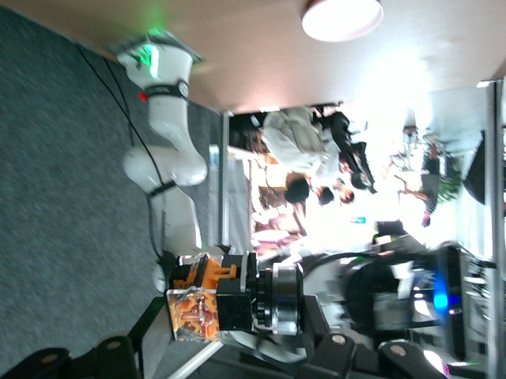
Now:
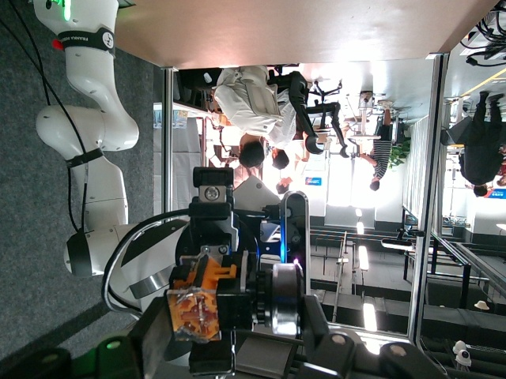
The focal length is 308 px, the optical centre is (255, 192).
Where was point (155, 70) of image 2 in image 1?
[212, 116]
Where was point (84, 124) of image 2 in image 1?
[162, 161]
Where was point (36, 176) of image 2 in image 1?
[115, 210]
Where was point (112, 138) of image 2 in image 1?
[184, 172]
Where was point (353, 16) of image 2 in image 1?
[402, 53]
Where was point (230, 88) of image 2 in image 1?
[277, 129]
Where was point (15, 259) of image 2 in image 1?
[95, 285]
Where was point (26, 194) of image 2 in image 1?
[106, 226]
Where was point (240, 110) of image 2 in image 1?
[287, 149]
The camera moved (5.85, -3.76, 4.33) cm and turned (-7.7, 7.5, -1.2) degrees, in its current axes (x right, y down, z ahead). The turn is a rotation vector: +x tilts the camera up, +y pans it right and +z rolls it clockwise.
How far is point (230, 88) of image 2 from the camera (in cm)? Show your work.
Match in image 1: (277, 129)
Lens distortion: small
Corrected for the turn = (277, 129) rotated by (7.7, -7.5, 1.2) degrees = (238, 84)
Disparity in x = 238 - 230 = 8 px, too small to triangulate
Estimated depth ≈ 186.8 cm
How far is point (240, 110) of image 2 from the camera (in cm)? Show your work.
Match in image 1: (287, 149)
Lens distortion: small
Corrected for the turn = (287, 149) rotated by (7.7, -7.5, 1.2) degrees = (248, 106)
Disparity in x = 248 - 240 = 8 px, too small to triangulate
Estimated depth ≈ 190.6 cm
